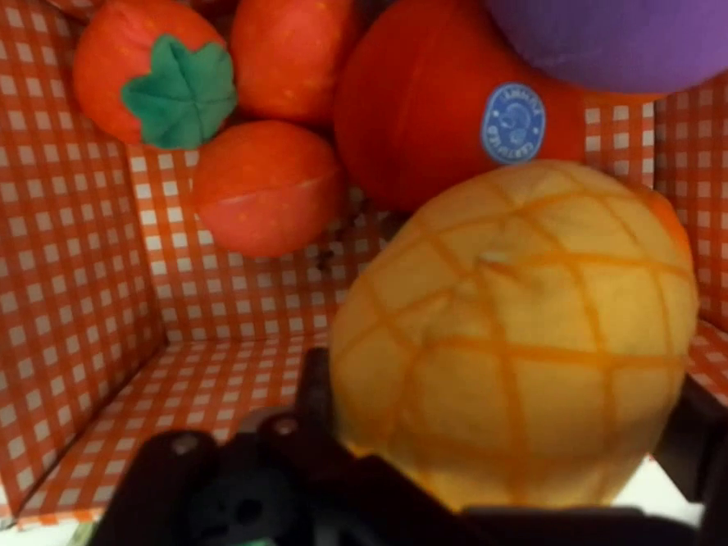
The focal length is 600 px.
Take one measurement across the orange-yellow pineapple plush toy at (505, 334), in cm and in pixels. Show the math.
True size ≈ 7.8 cm
Opposite edges: (331, 338), (693, 330)
Apparent size = √((693 − 331)² + (338 − 330)²) = 362 px
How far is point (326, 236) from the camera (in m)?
0.249
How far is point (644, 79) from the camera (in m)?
0.150
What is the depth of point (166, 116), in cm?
19.6
